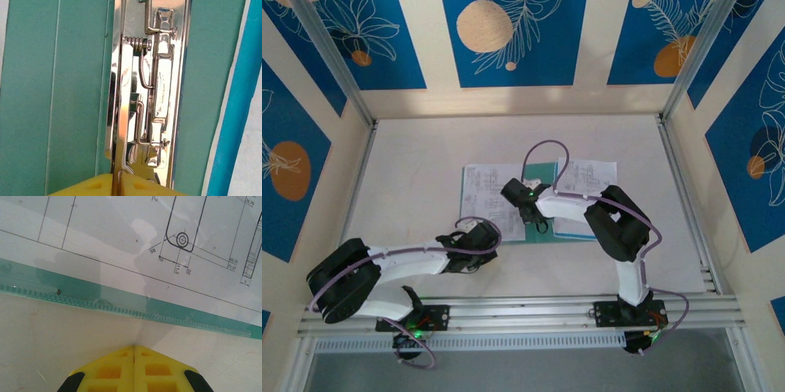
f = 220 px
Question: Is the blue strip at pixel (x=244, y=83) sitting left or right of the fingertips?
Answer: right

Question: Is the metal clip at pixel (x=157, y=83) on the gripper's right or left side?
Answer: right

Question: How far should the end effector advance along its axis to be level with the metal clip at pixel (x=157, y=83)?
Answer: approximately 0.021 metres

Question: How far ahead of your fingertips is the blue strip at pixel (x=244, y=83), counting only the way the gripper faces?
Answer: approximately 0.033 metres

